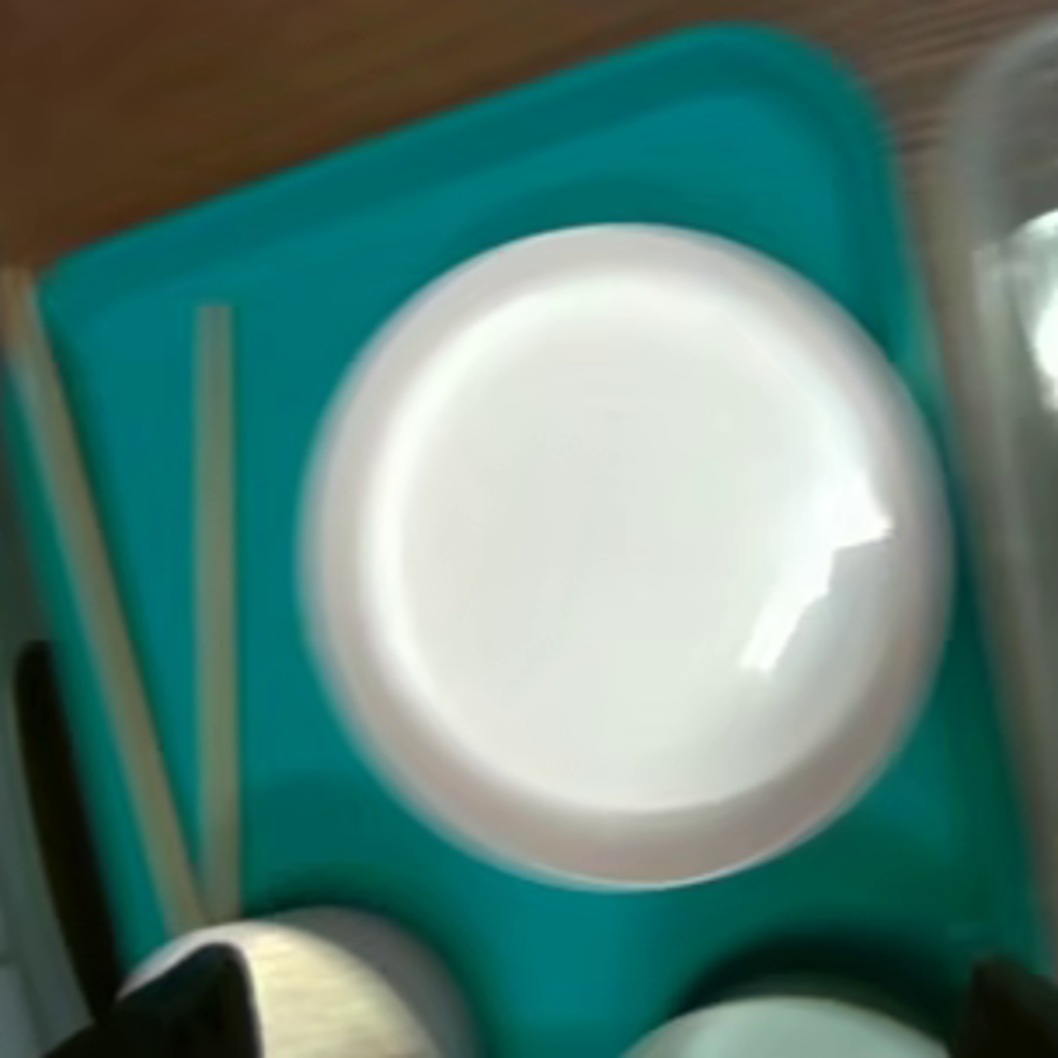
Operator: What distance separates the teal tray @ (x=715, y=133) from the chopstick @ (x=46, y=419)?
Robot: About 24.5 centimeters.
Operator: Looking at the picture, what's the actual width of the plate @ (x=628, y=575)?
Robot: About 18.6 centimeters.
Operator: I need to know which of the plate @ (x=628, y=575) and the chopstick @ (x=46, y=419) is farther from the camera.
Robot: The chopstick.
